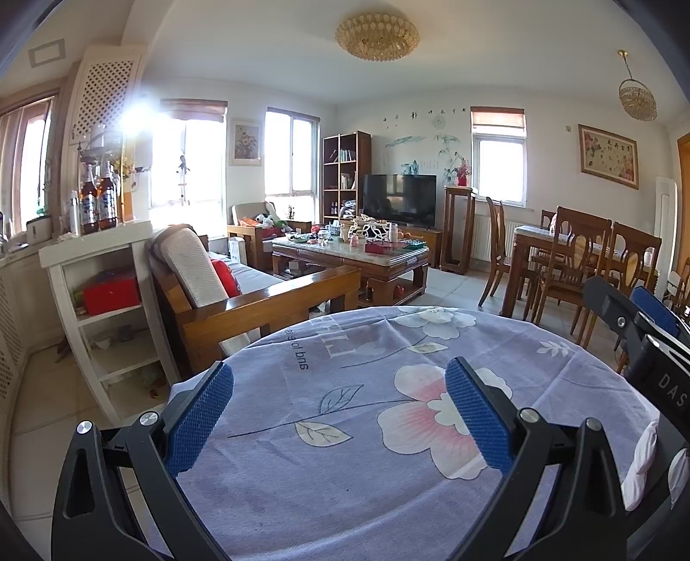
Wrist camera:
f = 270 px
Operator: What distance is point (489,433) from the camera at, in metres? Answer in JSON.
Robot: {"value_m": 0.065}
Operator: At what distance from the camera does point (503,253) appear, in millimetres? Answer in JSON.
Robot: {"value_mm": 2183}
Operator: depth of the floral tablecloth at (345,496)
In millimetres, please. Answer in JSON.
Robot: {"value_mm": 150}
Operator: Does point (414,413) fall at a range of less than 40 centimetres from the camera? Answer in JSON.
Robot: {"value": true}
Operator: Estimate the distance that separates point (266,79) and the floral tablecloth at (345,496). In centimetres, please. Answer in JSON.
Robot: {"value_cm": 417.9}
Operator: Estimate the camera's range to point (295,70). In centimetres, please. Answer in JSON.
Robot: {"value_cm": 262.9}
